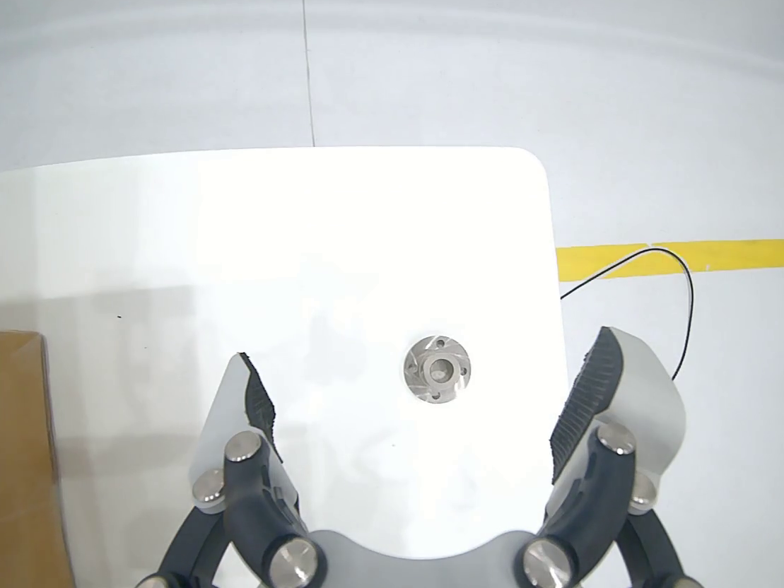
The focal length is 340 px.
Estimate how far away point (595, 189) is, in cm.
98.2
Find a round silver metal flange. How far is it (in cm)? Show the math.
Pixel: (435, 365)
Opposite edges: (437, 336), (437, 403)
Size in pixels = 403 - 336 = 67 px
Physical size ~ 5.5 cm
Depth = focal length * physical size / size in pixels = 340 * 5.5 / 67 = 27.9 cm
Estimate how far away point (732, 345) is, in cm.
101.8
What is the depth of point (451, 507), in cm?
28.2
